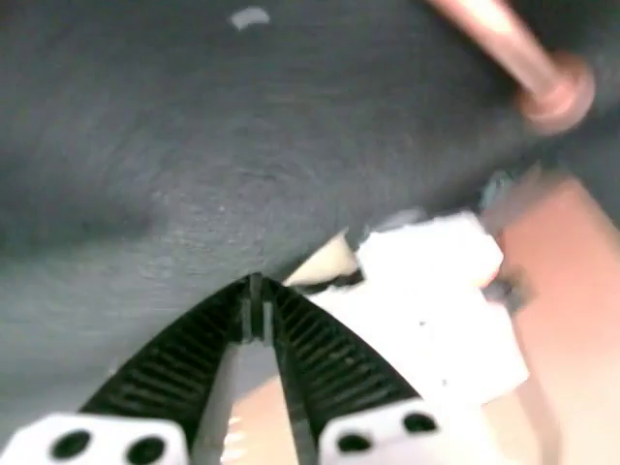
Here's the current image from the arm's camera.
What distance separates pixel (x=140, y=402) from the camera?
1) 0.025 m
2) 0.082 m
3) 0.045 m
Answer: 2) 0.082 m
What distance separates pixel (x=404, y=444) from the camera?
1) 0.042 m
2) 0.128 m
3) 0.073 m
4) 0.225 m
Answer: 3) 0.073 m
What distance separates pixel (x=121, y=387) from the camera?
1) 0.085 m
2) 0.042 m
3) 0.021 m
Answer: 1) 0.085 m
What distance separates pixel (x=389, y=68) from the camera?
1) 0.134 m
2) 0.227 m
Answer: 1) 0.134 m
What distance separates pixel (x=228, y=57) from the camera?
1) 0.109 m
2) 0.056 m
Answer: 1) 0.109 m
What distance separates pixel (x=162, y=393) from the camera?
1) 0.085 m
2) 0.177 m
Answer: 1) 0.085 m
